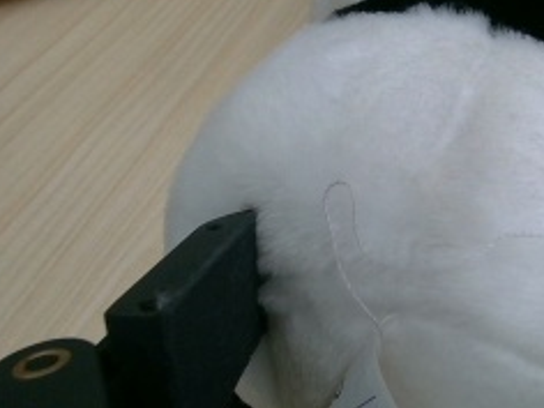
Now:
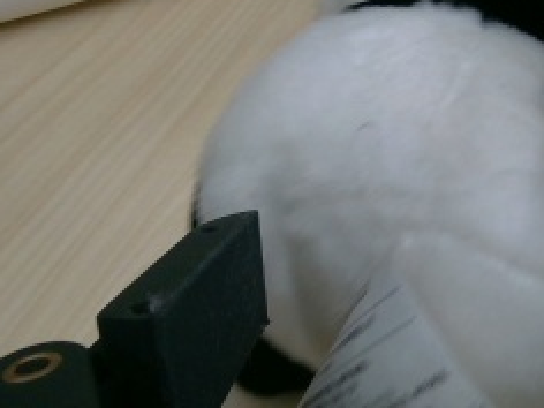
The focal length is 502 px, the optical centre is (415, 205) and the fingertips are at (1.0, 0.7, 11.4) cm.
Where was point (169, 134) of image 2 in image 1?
[174, 112]
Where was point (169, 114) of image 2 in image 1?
[174, 90]
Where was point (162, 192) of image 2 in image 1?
[165, 173]
